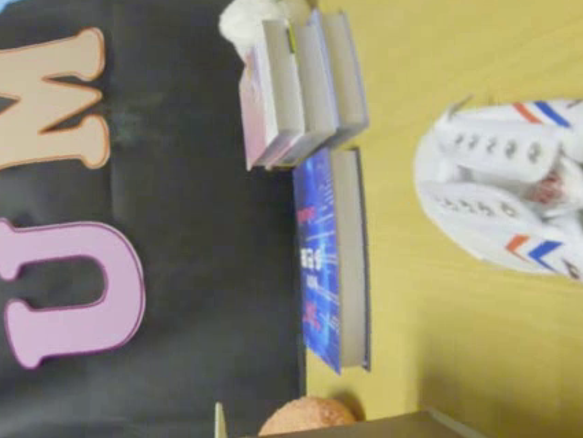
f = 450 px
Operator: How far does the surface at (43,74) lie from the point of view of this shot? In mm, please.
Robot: 841
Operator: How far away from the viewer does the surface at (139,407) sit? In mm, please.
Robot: 829
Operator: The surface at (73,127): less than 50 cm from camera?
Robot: No.
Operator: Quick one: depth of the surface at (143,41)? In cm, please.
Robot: 88.3
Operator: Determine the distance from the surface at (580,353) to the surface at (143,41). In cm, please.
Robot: 98.0
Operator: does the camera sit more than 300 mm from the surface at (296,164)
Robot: Yes.
